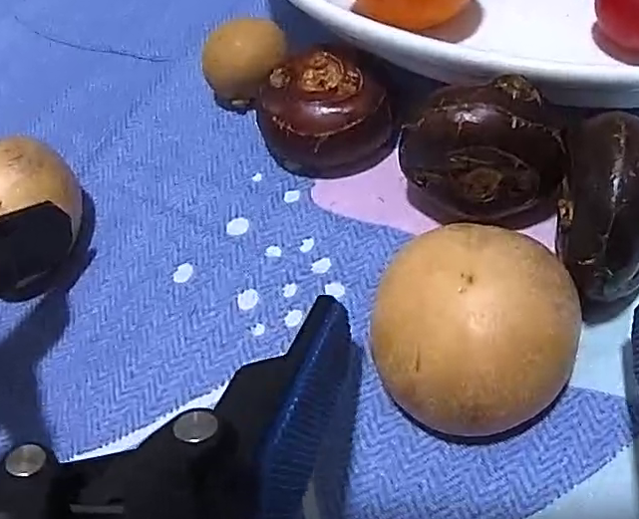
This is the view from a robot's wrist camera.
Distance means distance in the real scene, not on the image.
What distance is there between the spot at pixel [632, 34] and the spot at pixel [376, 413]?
13.1 centimeters
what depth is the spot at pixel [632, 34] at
15.6 centimeters
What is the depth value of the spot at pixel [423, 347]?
11.5 centimeters
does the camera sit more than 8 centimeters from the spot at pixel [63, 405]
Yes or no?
yes
